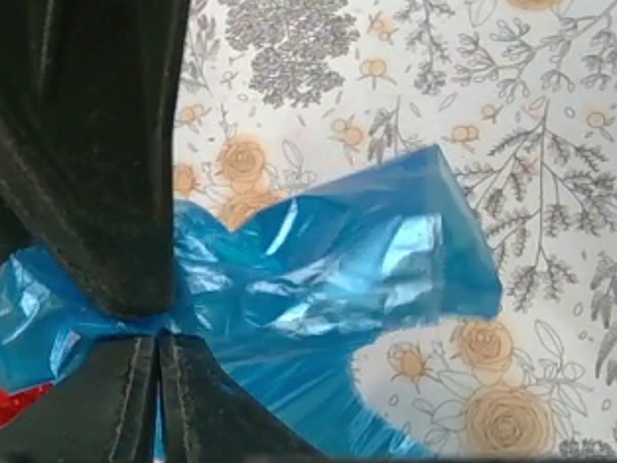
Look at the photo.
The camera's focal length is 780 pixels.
Do you think the surface at (237, 266) or the surface at (395, 73) is closer to the camera? Format: JSON
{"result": "surface at (237, 266)"}
Do you think the surface at (221, 75) or the surface at (215, 410) is closer to the camera? Format: JSON
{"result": "surface at (215, 410)"}
Do you think the surface at (282, 107) or the surface at (107, 400) is closer to the camera? Format: JSON
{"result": "surface at (107, 400)"}
